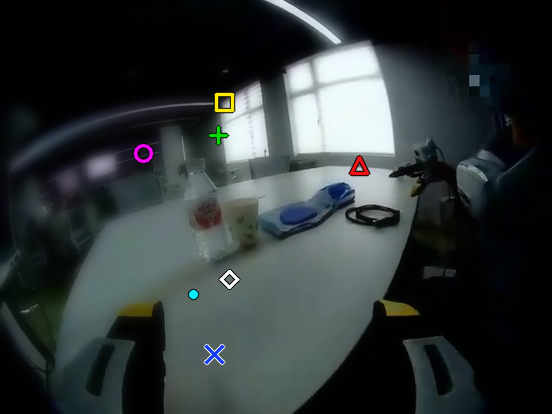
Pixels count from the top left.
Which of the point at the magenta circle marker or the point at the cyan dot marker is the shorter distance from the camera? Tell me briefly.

The point at the cyan dot marker is closer to the camera.

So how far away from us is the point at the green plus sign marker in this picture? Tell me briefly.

15.1 feet.

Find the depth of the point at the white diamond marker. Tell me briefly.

It's 0.9 feet away.

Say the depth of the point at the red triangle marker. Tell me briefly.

The camera is 7.6 feet from the point at the red triangle marker.

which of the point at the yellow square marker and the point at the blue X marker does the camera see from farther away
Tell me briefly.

The point at the yellow square marker is further.

